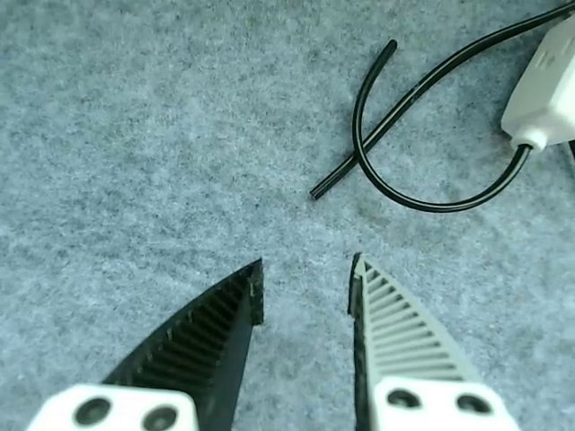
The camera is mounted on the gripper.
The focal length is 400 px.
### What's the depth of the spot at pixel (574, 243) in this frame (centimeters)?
~16.4 cm.

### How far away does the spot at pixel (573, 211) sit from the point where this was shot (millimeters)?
~165 mm.

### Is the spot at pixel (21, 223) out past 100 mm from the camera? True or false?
True.

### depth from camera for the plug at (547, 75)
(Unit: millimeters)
~142 mm.

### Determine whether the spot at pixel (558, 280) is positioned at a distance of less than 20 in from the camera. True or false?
True.

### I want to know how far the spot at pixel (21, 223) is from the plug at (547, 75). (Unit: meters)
~0.189 m.

